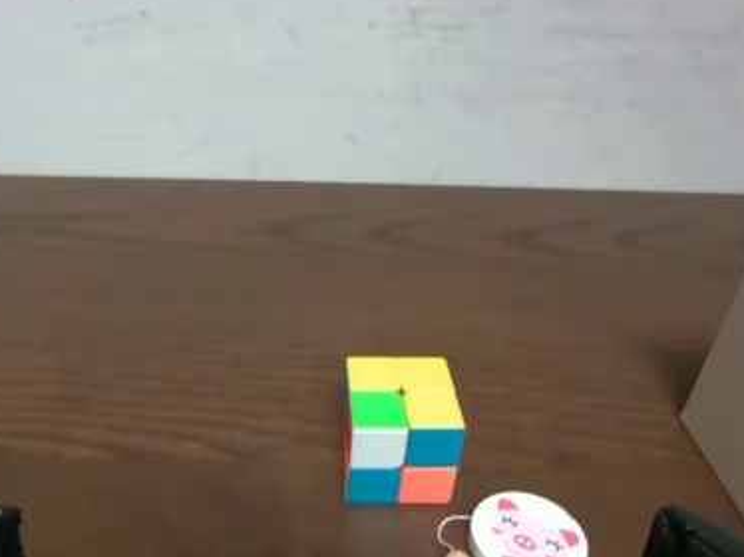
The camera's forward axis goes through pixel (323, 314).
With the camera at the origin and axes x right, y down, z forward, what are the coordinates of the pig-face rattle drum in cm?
(8.7, 10.0, 27.5)
